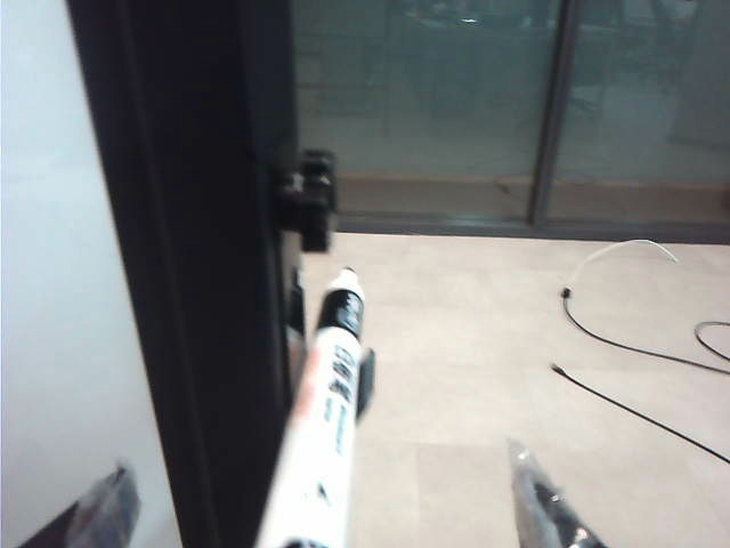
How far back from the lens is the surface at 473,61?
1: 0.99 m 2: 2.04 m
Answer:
2
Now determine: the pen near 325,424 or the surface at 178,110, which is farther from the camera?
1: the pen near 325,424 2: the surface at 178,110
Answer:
1
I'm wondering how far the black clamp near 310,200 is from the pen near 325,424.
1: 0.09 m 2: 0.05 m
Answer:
2
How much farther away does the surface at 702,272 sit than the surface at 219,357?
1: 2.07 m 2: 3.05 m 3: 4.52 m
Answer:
1
